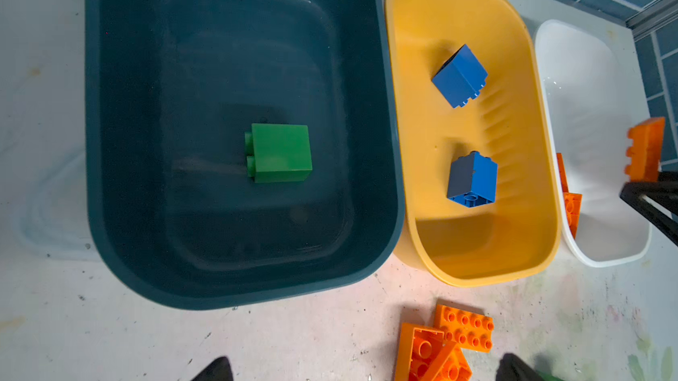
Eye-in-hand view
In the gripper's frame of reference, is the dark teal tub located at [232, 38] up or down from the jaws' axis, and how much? Should be 4.1in up.
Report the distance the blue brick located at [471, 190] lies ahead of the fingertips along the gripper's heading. 6.6in or so.
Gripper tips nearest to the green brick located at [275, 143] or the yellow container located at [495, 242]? I'd say the green brick.
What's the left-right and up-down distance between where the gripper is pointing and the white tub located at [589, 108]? Approximately 11.6in right and 1.5in up.
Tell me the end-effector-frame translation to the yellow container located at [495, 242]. Go 5.6in right, 2.8in down and 7.0in forward.
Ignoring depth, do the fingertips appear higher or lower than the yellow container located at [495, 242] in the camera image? In the camera image, the fingertips appear lower than the yellow container located at [495, 242].
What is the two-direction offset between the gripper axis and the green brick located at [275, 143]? Shift 2.3in left and 1.6in up.
